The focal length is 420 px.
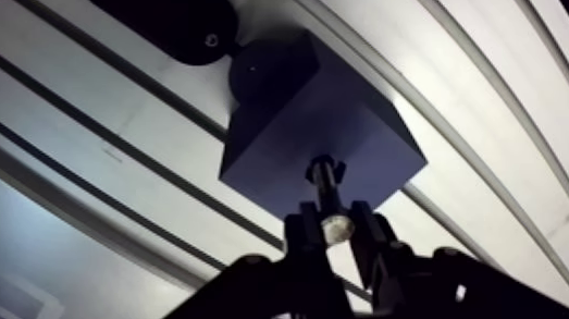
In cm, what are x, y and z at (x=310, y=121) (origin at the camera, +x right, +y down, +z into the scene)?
(1.2, -1.7, 18.7)

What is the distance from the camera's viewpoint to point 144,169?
280 mm

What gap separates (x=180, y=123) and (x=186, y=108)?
1.1 cm

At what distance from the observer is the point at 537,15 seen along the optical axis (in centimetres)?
23.2

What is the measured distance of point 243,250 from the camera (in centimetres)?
32.2

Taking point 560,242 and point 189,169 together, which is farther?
point 560,242

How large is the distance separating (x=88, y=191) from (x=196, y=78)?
0.13m

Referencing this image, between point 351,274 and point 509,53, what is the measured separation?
21.5cm

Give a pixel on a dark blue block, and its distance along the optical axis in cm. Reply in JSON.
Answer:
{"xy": [280, 132], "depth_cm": 18.9}

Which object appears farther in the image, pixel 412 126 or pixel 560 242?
pixel 560 242

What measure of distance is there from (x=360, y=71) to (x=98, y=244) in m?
0.23

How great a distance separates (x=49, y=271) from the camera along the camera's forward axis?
0.32 m

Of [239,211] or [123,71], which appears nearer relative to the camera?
[123,71]

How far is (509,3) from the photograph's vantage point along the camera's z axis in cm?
22.3

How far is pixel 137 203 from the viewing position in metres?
0.29

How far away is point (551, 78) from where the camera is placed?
0.25 meters

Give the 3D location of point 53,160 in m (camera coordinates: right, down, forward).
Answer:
(-0.173, -0.001, 0.280)

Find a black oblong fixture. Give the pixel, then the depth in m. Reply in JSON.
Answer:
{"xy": [155, 13], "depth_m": 0.212}

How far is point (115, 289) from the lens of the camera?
0.33 metres
